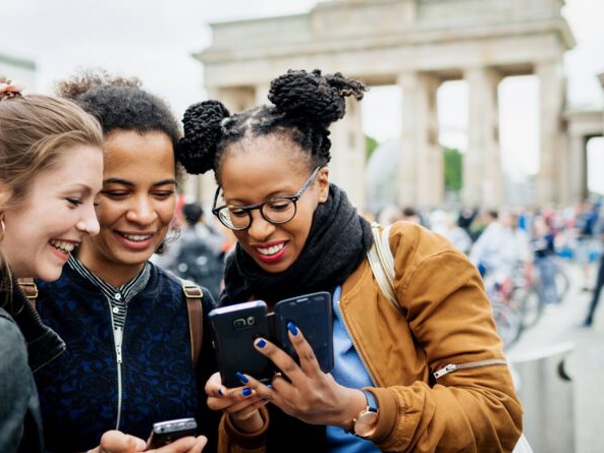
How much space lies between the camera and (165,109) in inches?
106

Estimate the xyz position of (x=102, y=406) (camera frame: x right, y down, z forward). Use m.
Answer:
(-0.68, 0.61, 2.36)

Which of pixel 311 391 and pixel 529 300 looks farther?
pixel 529 300

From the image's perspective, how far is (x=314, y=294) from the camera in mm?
2023

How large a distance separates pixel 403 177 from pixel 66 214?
155 feet

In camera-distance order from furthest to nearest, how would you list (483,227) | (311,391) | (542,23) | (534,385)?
(542,23), (483,227), (534,385), (311,391)

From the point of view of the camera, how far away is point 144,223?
248cm

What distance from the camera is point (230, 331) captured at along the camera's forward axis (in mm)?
1990

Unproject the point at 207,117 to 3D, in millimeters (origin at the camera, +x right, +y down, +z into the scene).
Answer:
(-350, -402, 2568)

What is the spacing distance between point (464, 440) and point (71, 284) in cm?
147

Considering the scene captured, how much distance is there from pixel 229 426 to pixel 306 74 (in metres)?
1.25

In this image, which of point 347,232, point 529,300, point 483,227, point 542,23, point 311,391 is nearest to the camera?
point 311,391

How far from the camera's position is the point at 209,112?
8.49 ft

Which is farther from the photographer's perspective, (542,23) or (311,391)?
(542,23)

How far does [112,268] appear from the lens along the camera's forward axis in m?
2.62

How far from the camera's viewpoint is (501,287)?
12.3m

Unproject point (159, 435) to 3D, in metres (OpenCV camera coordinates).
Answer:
(-0.42, 0.62, 2.07)

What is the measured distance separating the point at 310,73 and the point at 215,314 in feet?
3.18

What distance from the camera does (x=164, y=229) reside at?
2.64 metres

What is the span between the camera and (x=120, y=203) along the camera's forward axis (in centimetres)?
247

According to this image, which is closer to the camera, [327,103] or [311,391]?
[311,391]

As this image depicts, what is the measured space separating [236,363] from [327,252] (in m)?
0.57

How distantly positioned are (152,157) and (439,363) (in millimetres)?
1232
